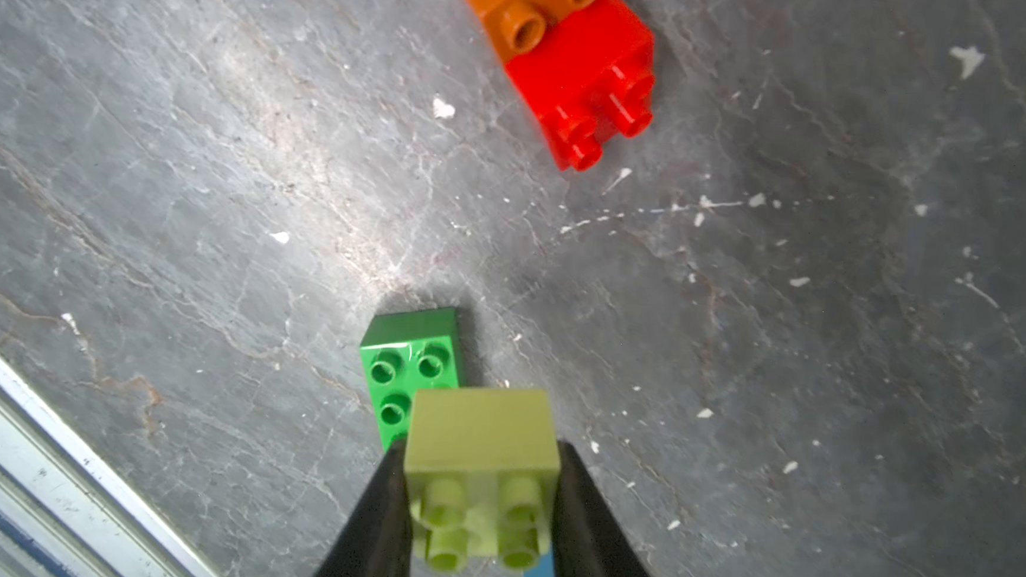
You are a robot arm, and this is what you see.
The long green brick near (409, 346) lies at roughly 13.3 cm from the camera.
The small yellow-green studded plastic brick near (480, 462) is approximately 3.0 cm in width.
